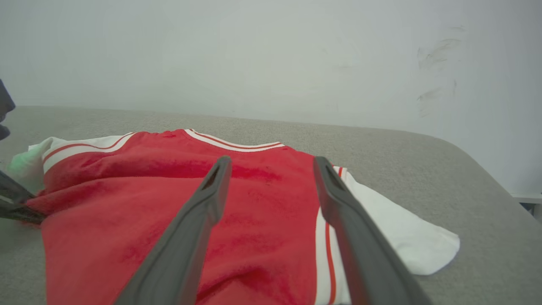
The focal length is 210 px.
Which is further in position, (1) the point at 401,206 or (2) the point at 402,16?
(2) the point at 402,16

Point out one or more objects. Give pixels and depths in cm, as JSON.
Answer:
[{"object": "pale wall", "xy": [253, 54], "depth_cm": 47.9}]

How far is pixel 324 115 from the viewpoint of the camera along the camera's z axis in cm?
54.6

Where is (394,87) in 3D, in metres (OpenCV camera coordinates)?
(0.294, -0.150, 0.488)

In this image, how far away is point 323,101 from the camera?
1.726 feet

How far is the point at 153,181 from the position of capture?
0.733 feet

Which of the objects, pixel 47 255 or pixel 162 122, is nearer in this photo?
pixel 47 255

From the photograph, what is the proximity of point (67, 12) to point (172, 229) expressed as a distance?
0.697 metres

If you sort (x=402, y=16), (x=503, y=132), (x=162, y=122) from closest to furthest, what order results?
(x=162, y=122) < (x=402, y=16) < (x=503, y=132)

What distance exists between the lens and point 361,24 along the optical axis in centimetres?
42.4

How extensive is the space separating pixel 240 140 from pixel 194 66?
0.302 m

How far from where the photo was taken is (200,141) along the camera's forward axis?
0.968 ft

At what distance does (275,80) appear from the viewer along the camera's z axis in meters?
0.507

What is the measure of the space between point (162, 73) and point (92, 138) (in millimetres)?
304

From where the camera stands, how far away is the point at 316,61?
474 millimetres

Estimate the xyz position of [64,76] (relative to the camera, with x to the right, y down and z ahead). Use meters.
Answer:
(-0.585, -0.210, 0.557)

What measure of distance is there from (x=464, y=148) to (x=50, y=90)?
3.996 feet

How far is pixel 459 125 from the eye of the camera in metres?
0.524
